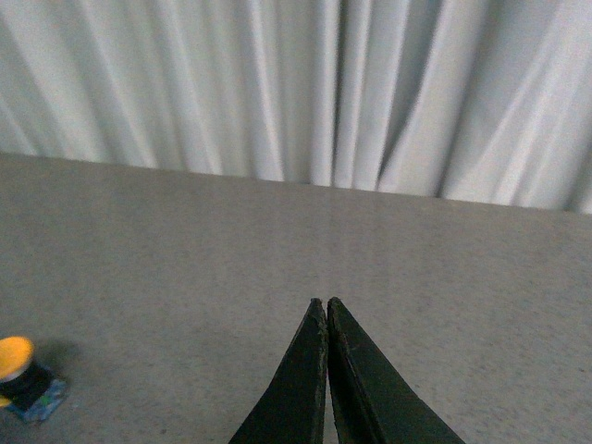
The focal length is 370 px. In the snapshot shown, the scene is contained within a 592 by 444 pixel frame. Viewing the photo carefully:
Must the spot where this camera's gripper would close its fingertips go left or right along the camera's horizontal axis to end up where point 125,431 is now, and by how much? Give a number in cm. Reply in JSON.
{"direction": "left", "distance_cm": 14.8}

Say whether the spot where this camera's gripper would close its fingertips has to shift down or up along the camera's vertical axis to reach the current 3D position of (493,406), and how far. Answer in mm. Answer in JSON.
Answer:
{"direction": "down", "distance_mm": 129}

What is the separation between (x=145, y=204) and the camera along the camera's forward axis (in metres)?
0.60

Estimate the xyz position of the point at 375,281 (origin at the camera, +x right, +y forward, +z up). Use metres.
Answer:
(0.093, 0.437, -0.066)

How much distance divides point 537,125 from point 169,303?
51.4 cm

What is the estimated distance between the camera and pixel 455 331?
0.37m

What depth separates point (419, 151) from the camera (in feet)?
1.83

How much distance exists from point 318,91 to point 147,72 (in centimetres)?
29.5

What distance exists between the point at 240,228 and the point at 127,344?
0.22 meters

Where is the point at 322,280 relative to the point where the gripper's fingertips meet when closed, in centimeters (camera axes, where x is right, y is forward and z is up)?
(2.3, 34.1, -4.2)

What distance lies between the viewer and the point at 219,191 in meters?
0.63

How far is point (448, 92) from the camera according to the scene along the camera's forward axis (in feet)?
1.63

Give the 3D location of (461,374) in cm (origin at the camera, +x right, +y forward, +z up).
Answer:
(15.0, 33.3, -13.5)

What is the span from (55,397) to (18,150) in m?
0.67

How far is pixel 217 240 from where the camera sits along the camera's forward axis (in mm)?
513

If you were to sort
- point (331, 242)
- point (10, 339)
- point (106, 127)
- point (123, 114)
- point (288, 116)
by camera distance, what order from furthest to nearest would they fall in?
point (106, 127)
point (123, 114)
point (288, 116)
point (331, 242)
point (10, 339)

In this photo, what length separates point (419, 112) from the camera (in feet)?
1.66

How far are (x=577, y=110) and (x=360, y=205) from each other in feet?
1.01

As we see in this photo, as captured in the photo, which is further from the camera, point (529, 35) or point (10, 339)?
point (529, 35)

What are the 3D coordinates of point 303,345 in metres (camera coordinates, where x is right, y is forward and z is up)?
(0.002, 0.078, -0.025)

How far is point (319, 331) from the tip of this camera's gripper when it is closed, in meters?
0.02

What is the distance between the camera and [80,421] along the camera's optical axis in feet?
1.00

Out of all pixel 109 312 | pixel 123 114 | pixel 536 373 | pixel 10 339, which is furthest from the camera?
pixel 123 114

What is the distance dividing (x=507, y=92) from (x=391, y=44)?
15.5 centimetres

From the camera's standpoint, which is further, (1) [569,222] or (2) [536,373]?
(1) [569,222]

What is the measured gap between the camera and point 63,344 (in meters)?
0.37

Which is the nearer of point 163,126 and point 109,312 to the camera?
point 109,312
